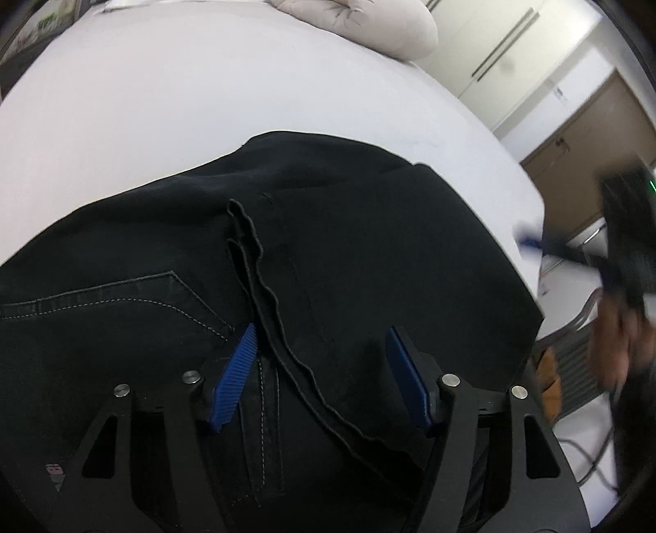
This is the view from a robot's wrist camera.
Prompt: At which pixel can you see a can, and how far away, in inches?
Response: Can't see any can

